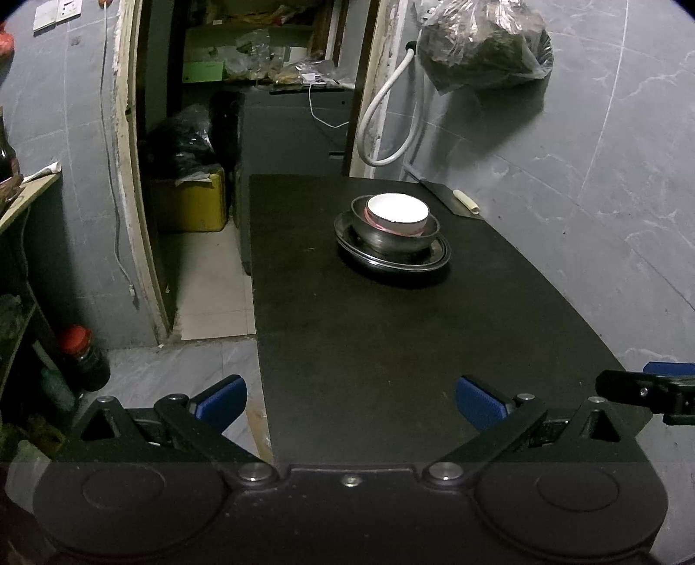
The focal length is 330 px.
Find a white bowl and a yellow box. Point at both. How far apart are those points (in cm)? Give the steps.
White bowl: pixel (404, 214), depth ≈ 41.0 cm
Yellow box: pixel (194, 204), depth ≈ 162.0 cm
Difference across the image ≈ 104.7 cm
Depth difference = 162.0 - 41.0 = 121.0 cm
Total distance = √(difference across the image² + depth difference²) = √(104.7² + 121.0²) = 160.0 cm
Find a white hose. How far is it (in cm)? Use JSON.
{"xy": [408, 59], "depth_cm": 68.8}
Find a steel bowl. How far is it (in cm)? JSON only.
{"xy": [385, 242], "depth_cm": 40.2}
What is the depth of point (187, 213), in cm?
164.3
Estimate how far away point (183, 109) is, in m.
1.452
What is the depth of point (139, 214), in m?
0.822
